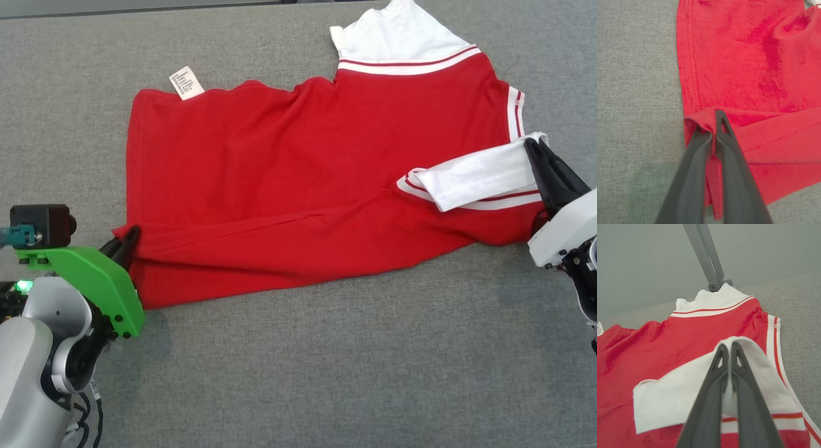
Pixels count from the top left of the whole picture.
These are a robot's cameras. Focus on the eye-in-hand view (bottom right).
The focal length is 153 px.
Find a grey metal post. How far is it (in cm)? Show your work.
Location: (707, 258)
Endpoints: (697, 259), (716, 251)
Size in pixels = √((716 - 697)² + (259 - 251)²) = 21 px
Real size ≈ 6.7 cm
Depth = focal length × real size / size in pixels = 153 × 6.7 / 21 = 48.8 cm
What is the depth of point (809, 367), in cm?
16.4
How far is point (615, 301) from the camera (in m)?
0.70
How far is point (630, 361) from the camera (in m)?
0.24
